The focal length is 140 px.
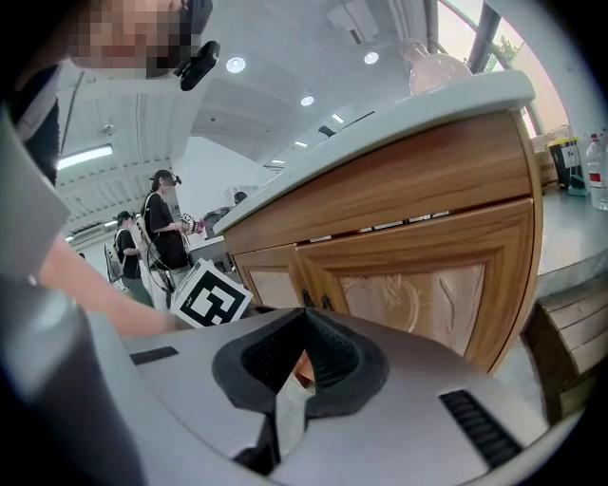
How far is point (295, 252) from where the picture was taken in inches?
8.84

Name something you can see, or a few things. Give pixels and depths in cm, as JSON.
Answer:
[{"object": "cabinet door", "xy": [418, 293], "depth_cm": 13.1}]

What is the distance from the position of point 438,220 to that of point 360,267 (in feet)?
0.317

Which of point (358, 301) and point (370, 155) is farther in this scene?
point (358, 301)

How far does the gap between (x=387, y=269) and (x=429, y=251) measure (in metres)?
0.049

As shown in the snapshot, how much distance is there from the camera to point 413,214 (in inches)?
4.53

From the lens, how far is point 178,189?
2.265 metres

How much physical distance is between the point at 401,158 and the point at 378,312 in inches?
7.30

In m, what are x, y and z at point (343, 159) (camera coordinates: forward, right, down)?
(0.131, 0.039, -0.078)

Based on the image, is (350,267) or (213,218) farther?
(213,218)

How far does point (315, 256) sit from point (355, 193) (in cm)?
10.1

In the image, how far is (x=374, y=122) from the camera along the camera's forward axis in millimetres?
95

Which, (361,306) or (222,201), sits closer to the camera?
(361,306)

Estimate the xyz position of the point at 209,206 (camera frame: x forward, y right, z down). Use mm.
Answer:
(3017, -2266, -740)

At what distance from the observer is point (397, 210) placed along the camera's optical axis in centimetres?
12.4

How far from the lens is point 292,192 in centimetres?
19.6

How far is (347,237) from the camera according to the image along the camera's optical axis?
0.164 meters

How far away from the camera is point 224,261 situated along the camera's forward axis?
141.9 centimetres
